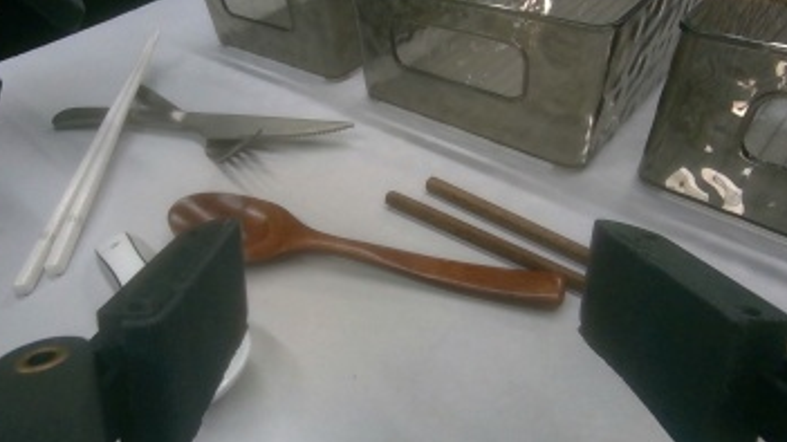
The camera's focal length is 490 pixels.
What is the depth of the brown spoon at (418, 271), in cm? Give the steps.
True span ~ 18.2 cm
Edge pixels: (170, 209), (557, 306)
Span in the image = sqrt((557 - 170)**2 + (306 - 209)**2) = 399 px
Depth = focal length * true span / span in the image = 490 * 18.2 / 399 = 22.4 cm
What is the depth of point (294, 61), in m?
0.364
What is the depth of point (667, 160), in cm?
21.8
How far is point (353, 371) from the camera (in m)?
0.185
